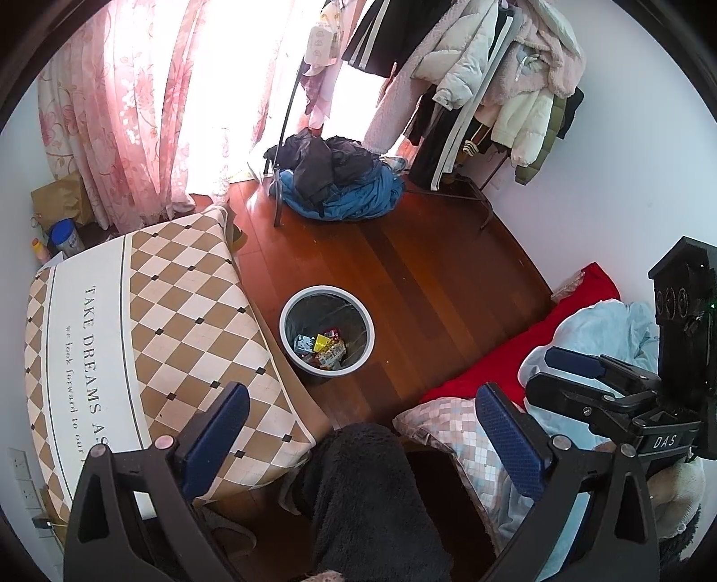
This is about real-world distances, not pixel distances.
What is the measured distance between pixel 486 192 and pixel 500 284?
78.4 centimetres

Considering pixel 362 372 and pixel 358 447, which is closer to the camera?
pixel 358 447

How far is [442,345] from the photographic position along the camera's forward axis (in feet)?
3.66

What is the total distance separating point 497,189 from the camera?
172.1 cm

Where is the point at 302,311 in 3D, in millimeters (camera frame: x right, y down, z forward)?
(-161, 58, 775)

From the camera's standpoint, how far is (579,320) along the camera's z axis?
1.975 feet

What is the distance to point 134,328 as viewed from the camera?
0.38 meters

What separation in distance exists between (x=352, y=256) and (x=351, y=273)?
3.97 inches

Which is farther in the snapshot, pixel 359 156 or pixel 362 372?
pixel 359 156

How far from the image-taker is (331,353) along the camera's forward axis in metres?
0.80

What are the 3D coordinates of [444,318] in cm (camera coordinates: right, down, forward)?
(38.8, 12.3, 119.3)

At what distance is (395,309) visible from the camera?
1138 mm

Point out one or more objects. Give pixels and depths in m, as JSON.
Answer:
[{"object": "wooden floor", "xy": [440, 286], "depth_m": 1.289}, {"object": "checked cloth-covered table", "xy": [189, 286], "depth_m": 0.457}]

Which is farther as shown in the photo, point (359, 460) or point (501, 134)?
point (501, 134)

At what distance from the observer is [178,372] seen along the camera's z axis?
373 mm

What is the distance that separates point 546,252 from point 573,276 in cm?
25.4

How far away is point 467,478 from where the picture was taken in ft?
1.36

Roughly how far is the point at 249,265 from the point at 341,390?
1.944 feet
